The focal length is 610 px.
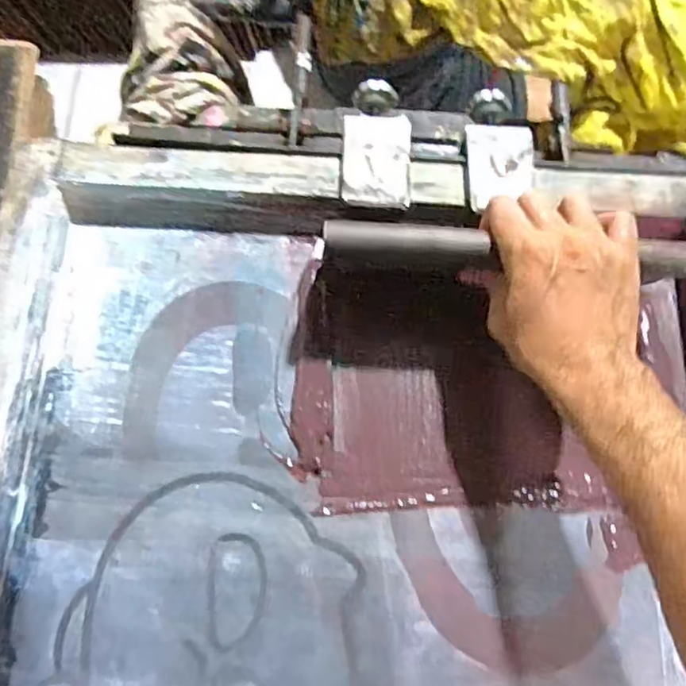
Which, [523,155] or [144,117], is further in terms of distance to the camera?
[144,117]

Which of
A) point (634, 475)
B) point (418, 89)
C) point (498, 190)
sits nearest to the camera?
point (634, 475)

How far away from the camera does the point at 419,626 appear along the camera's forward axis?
1.398ft

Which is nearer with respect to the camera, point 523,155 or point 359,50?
point 523,155

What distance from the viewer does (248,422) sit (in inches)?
18.16

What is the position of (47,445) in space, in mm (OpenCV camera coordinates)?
(-219, 76, 452)

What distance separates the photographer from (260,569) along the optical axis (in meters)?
0.431

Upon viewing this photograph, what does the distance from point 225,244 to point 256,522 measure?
221 millimetres

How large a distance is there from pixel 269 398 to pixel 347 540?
0.389ft

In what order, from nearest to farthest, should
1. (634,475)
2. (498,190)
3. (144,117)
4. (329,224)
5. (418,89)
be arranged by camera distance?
(634,475) < (329,224) < (498,190) < (144,117) < (418,89)

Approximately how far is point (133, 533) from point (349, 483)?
0.158 m

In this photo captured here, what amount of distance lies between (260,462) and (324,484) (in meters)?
0.050

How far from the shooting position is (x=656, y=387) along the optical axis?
335mm

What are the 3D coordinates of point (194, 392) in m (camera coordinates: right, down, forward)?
(-0.113, 0.038, 0.466)

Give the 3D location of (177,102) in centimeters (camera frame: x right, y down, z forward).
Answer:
(-14.9, -21.8, 55.2)

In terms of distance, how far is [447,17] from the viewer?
21.31 inches

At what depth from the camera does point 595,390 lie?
0.335 m

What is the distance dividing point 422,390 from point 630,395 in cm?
16.7

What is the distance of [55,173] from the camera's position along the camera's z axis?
0.476 metres

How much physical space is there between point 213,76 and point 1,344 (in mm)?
313

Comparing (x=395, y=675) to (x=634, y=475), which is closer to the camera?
(x=634, y=475)

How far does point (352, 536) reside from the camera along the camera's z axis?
44.0 centimetres

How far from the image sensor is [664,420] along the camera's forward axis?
31.7 cm
